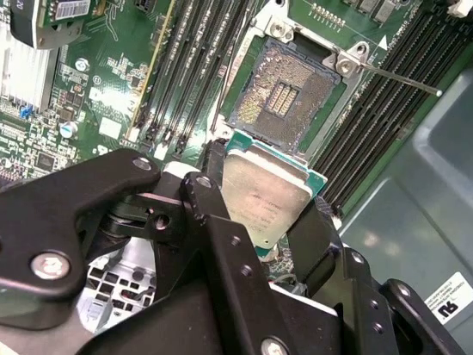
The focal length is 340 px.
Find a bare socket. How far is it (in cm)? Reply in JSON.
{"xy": [282, 90], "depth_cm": 21.4}
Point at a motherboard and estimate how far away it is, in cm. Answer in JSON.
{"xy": [119, 78], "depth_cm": 21.3}
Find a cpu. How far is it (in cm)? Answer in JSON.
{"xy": [263, 196], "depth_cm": 14.9}
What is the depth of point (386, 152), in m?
0.237
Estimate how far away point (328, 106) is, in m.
0.220
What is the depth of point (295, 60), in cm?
20.4
